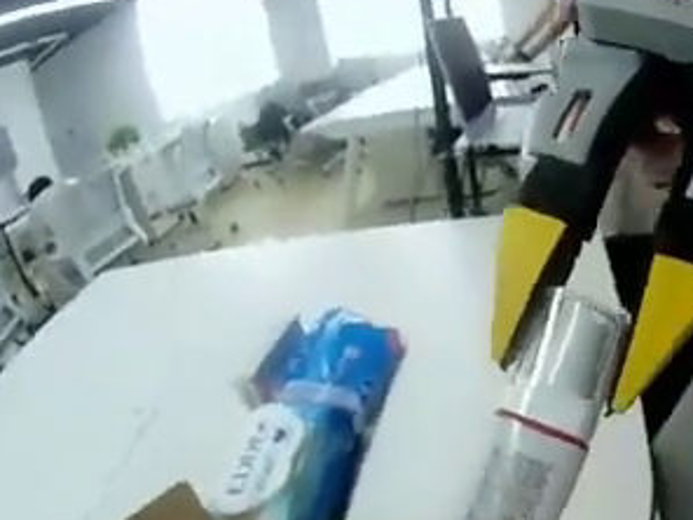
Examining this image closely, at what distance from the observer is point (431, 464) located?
39.7 cm

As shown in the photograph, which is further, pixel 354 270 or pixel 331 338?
pixel 354 270

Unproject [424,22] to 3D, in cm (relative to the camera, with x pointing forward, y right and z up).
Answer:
(90.0, 12.8, 47.4)

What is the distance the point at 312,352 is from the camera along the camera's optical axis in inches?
19.84

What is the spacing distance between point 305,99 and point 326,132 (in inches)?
106.67

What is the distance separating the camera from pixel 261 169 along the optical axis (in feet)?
15.964

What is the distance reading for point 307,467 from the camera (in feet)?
1.199

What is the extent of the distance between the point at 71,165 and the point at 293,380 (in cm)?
672.3

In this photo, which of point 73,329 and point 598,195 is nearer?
point 598,195

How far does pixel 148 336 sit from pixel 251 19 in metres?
5.004

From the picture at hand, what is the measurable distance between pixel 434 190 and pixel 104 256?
2.094 m

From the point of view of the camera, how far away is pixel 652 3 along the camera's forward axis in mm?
123

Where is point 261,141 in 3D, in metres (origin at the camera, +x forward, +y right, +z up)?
(4.768, -0.869, 1.161)

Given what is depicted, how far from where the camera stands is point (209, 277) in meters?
0.928

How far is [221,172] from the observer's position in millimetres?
4137

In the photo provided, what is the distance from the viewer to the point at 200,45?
16.809 ft

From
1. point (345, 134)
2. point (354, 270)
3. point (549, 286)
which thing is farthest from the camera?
point (345, 134)

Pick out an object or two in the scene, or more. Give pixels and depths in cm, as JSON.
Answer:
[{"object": "bottle", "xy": [506, 495], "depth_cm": 10.8}, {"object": "worktop", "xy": [76, 429], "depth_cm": 60.6}]
